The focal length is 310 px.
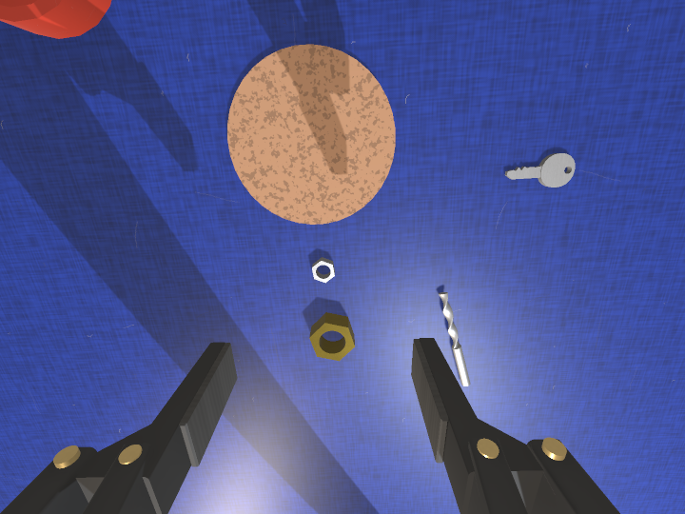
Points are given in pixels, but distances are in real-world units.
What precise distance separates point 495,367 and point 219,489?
9.66 inches

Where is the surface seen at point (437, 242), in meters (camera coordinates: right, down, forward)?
(0.058, -0.009, 0.188)

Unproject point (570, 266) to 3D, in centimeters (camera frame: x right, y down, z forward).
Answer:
(14.2, 0.6, 19.3)

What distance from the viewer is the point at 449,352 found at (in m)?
0.214

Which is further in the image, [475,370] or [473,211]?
[475,370]

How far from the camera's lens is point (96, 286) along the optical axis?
0.199 meters

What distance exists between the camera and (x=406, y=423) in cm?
23.5

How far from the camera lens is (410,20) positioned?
15.1 cm

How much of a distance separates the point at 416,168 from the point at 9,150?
8.92 inches

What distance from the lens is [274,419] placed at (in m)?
0.235

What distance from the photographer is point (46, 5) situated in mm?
132

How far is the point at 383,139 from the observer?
0.165 m

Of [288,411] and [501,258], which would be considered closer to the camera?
[501,258]

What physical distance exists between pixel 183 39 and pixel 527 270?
0.231m

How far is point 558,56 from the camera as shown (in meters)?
0.156

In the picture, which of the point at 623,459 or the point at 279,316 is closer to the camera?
the point at 279,316

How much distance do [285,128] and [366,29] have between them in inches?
2.45
